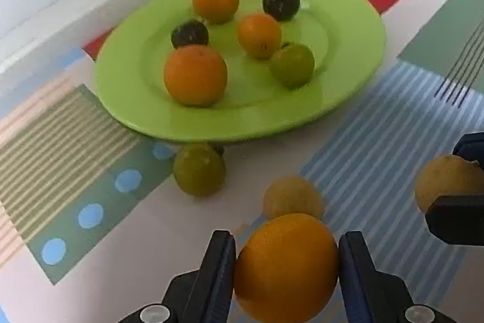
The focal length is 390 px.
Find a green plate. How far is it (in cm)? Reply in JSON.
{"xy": [342, 28], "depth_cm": 29.0}
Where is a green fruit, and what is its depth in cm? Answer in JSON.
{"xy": [201, 168], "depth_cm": 19.6}
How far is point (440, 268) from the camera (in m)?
0.17
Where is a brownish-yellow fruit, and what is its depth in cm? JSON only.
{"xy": [292, 194], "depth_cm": 17.8}
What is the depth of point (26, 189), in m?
0.22
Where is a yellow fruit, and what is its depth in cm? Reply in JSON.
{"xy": [285, 269], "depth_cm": 10.6}
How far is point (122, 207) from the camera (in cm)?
20.5
